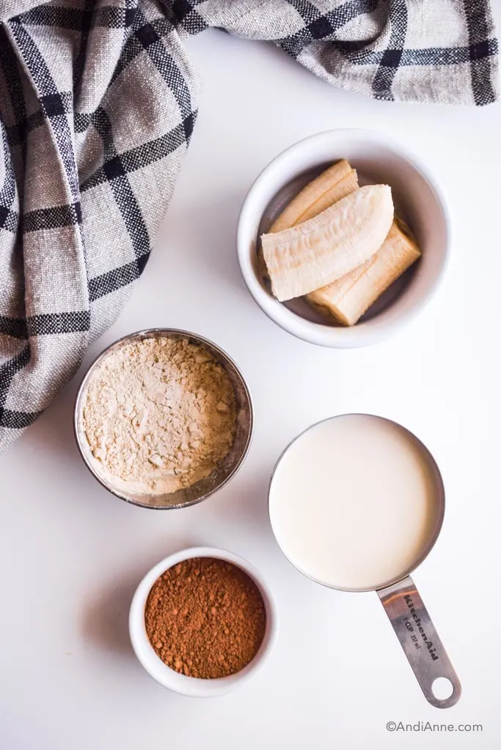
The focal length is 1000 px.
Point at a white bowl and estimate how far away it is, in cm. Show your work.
Location: (369, 170)
Endpoints: (333, 131), (366, 344)
Apparent span = sqrt((366 - 333)^2 + (344 - 131)^2) = 216 px
Real span: about 10.7 cm
Distance from the camera = focal length * real span / apparent span = 1000 * 10.7 / 216 = 49.5 cm
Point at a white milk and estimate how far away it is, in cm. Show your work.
Location: (353, 502)
Endpoints: (330, 584), (379, 417)
Apparent span = sqrt((379 - 330)^2 + (584 - 417)^2) = 174 px
Real span: about 8.8 cm
Distance from the camera = focal length * real span / apparent span = 1000 * 8.8 / 174 = 50.6 cm
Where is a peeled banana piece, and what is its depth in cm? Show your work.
Location: (327, 243)
Endpoints: (271, 280), (392, 201)
Apparent span = sqrt((392 - 271)^2 + (280 - 201)^2) = 145 px
Real span: about 7.0 cm
Distance from the camera = focal length * real span / apparent span = 1000 * 7.0 / 145 = 48.3 cm
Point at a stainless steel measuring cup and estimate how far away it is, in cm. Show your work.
Location: (408, 597)
Endpoints: (345, 414), (444, 707)
Apparent span = sqrt((444 - 345)^2 + (707 - 414)^2) = 309 px
Real span: about 15.5 cm
Distance from the camera = focal length * real span / apparent span = 1000 * 15.5 / 309 = 50.2 cm
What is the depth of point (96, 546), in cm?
52.2
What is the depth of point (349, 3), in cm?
50.5
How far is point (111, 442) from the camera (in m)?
0.496
